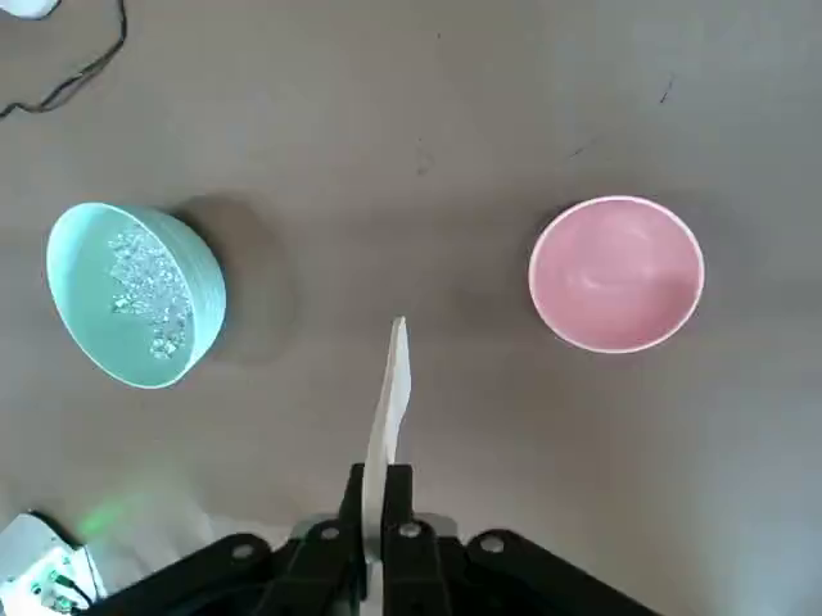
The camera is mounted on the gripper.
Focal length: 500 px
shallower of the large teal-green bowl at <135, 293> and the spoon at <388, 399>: spoon
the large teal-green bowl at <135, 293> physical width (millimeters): 199
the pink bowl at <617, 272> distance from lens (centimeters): 40.6
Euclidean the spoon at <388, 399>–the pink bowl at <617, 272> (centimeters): 28.7
